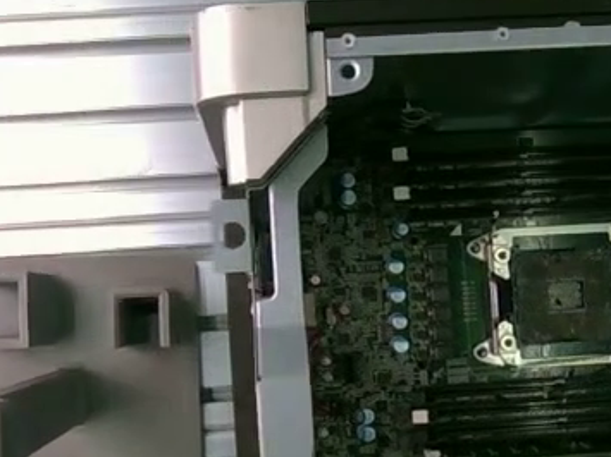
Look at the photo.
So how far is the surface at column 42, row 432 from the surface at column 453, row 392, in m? 0.205 m.
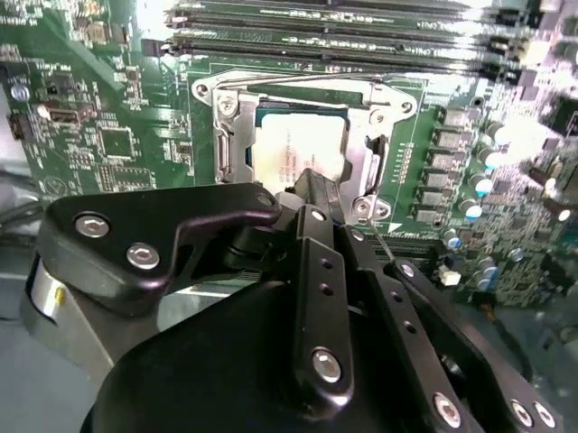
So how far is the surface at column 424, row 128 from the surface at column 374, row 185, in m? 0.035 m.
